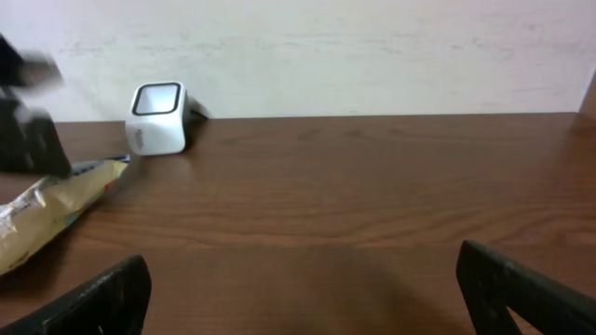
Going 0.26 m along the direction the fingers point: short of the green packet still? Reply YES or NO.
NO

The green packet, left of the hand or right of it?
Left

